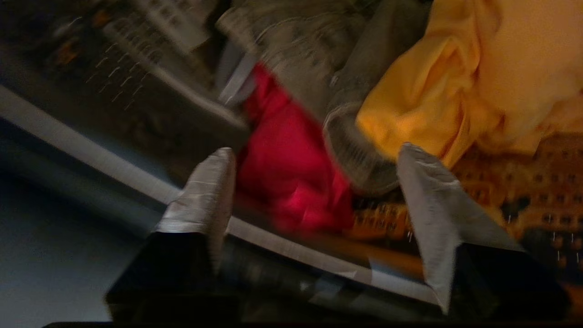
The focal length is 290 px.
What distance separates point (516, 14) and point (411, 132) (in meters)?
0.084

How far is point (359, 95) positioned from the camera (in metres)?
0.211

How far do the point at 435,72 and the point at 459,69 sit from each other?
15mm

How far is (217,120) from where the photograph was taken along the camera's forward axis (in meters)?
0.266

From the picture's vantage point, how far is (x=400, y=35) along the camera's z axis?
23.4 cm

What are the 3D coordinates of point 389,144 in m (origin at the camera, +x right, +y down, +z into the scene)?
(0.067, -0.014, 0.205)

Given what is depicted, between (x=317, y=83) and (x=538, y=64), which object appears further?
(x=317, y=83)

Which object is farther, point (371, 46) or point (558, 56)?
point (371, 46)

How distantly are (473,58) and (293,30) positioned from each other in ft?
0.449

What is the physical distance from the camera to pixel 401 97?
0.634ft

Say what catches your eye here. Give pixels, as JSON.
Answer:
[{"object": "red cloth", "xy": [291, 173]}, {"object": "orange cloth", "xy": [455, 91]}]

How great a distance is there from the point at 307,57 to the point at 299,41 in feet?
0.051

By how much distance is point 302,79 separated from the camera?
0.780ft

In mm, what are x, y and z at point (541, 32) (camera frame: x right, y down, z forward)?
(138, -74, 163)

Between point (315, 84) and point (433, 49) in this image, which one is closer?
point (433, 49)

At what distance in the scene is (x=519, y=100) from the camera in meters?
0.190

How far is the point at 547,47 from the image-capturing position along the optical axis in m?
0.167

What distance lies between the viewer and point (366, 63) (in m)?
0.223
